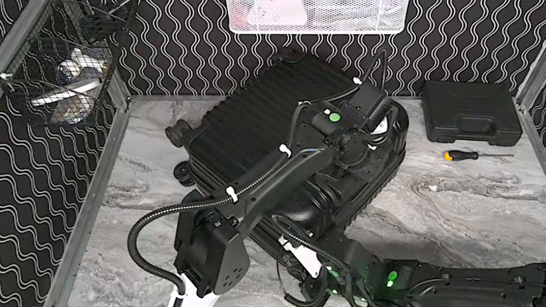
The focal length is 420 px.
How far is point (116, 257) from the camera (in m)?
0.925
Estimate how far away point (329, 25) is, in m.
0.919
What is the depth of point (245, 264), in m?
0.553
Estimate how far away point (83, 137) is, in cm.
107.0
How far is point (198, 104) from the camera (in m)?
1.220
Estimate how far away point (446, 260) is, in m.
0.925
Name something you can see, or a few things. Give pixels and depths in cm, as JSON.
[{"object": "black plastic tool case", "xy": [479, 112], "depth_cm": 112.6}, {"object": "black wire mesh basket", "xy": [60, 68], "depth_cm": 85.5}, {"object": "yellow black handled screwdriver", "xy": [450, 155], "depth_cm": 107.7}]
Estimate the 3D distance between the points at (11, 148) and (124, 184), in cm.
28.8
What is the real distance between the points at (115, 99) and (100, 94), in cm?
52.0
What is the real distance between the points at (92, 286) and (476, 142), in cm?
98.1
